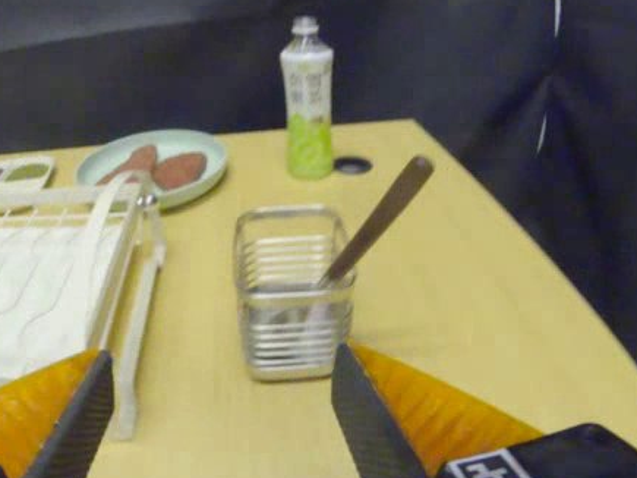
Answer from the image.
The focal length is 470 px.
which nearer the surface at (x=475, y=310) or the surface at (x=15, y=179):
the surface at (x=475, y=310)
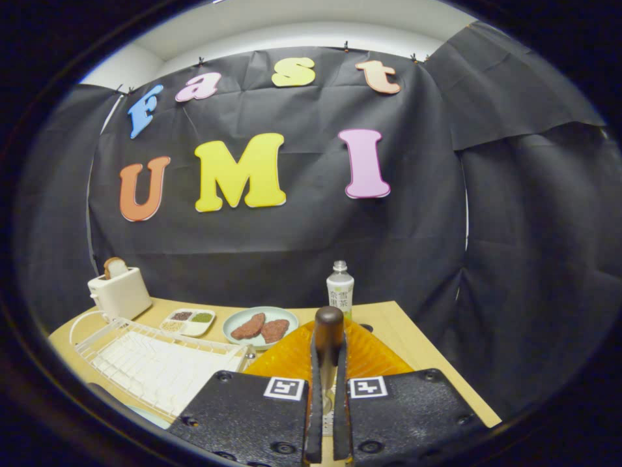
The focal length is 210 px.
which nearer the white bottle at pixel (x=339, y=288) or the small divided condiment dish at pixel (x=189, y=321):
the white bottle
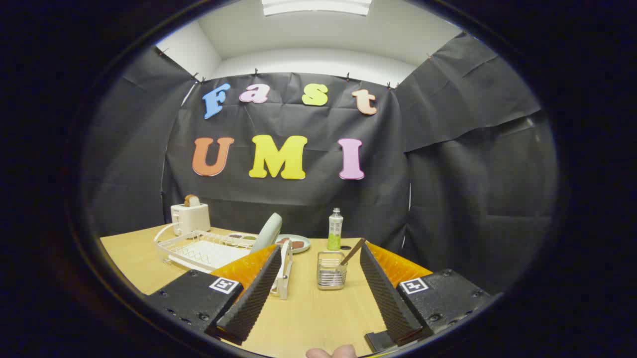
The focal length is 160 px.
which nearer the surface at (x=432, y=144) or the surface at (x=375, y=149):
the surface at (x=432, y=144)
